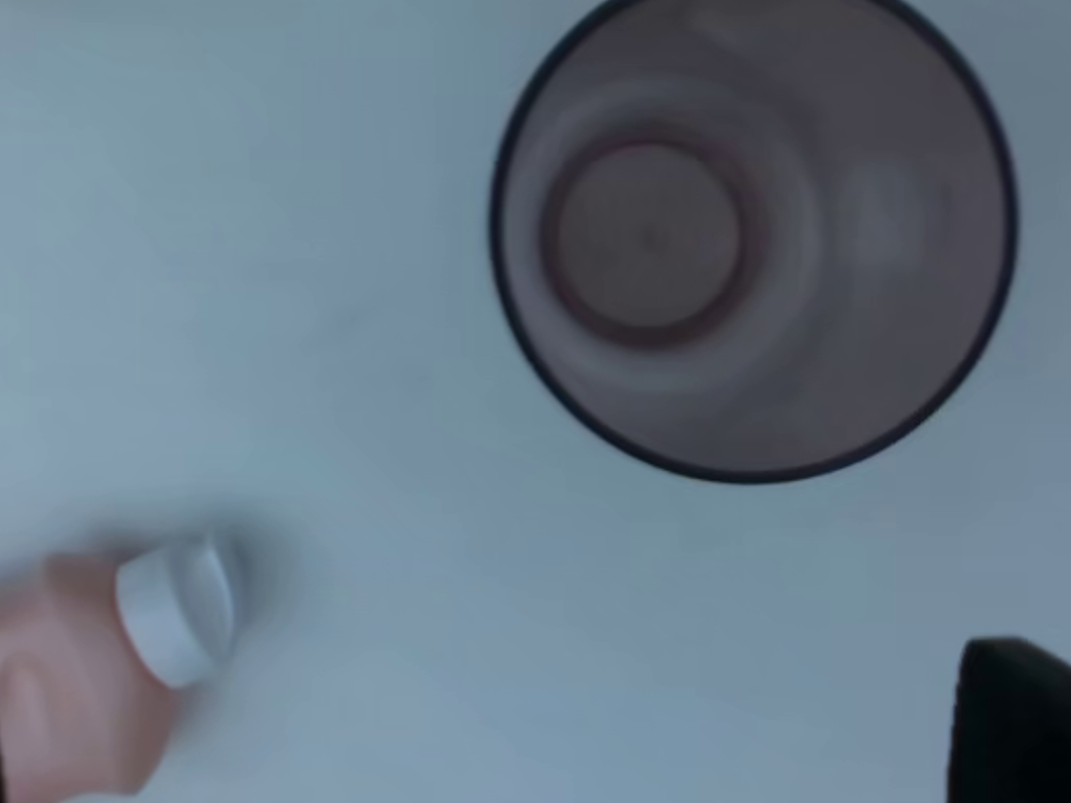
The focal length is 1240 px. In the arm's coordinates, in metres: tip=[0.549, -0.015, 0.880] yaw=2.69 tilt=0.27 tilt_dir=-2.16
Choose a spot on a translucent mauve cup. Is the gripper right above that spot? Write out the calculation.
Translucent mauve cup: at (754, 217)
Spot straight below the gripper: (423, 456)
Gap right in the picture ~ 0.070 m
Gap up in the picture ~ 0.051 m
Picture right, in the arm's axes = (cos(yaw), sin(yaw)) = (cos(2.69), sin(2.69)) = (-0.900, 0.436)
Picture up, in the arm's axes = (-sin(yaw), cos(yaw)) = (-0.436, -0.900)
Move = gap right * picture right + gap up * picture up = 0.070 * (-0.900, 0.436) + 0.051 * (-0.436, -0.900) = (-0.085, -0.015) m
Target = tip + move = (0.549, -0.015) + (-0.085, -0.015) = (0.464, -0.030) m
Distance to move = sqrt((-0.085)**2 + (-0.015)**2) = 0.086 m
Lined up (within 0.02 m)? 0.086 >= 0.02, so no
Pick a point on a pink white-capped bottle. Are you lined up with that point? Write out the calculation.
Pink white-capped bottle: at (44, 673)
Spot straight below the gripper: (423, 456)
Gap right in the picture ~ -0.075 m
Gap up in the picture ~ -0.038 m
Picture right, in the arm's axes = (cos(yaw), sin(yaw)) = (cos(2.69), sin(2.69)) = (-0.900, 0.436)
Picture up, in the arm's axes = (-sin(yaw), cos(yaw)) = (-0.436, -0.900)
Move = gap right * picture right + gap up * picture up = -0.075 * (-0.900, 0.436) + (-0.038) * (-0.436, -0.900) = (0.084, 0.002) m
Target = tip + move = (0.549, -0.015) + (0.084, 0.002) = (0.633, -0.013) m
Distance to move = sqrt(0.084**2 + 0.002**2) = 0.084 m
Lined up (within 0.02 m)? 0.084 >= 0.02, so no
